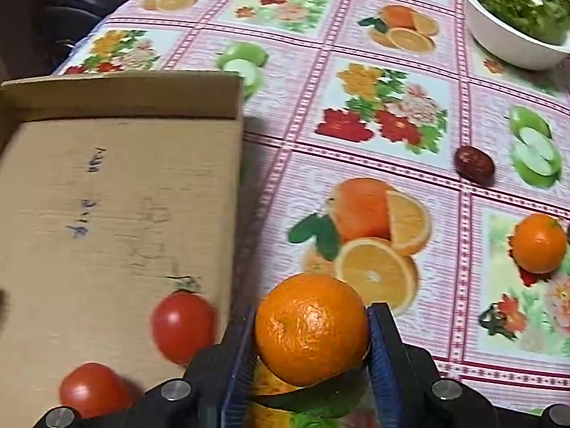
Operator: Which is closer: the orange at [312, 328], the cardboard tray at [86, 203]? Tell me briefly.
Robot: Looks like the orange.
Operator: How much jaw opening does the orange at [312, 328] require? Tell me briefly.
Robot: Looks like 0.03 metres.
